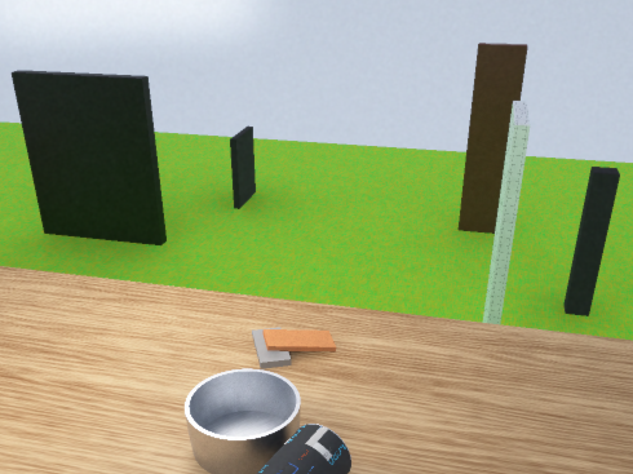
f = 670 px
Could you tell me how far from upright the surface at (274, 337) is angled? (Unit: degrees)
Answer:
82 deg
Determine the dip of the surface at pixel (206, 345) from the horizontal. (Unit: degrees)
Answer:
0 deg
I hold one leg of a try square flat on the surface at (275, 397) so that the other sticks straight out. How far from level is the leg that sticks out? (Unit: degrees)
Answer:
3 deg
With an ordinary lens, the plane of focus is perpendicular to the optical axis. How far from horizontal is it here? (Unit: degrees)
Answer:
67 deg
